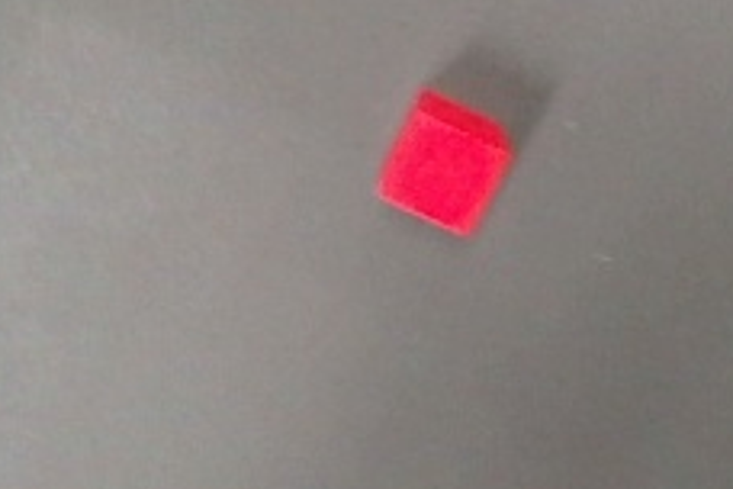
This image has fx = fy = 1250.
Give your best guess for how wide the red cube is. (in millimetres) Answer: 40 mm
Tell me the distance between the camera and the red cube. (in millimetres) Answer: 445 mm
